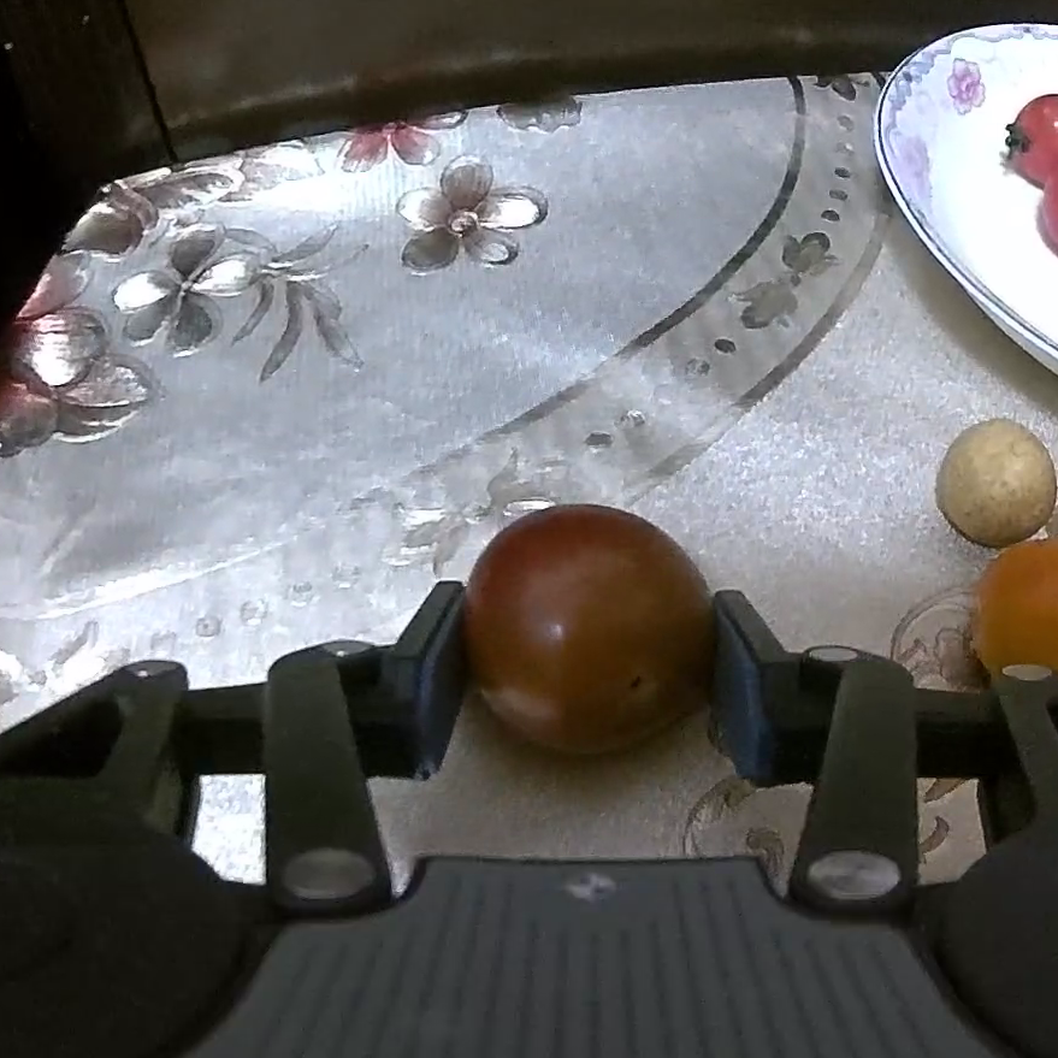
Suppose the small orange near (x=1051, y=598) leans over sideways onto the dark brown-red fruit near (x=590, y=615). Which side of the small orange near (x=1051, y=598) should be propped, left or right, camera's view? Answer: left
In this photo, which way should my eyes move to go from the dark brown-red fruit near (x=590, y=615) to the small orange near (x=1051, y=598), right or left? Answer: right
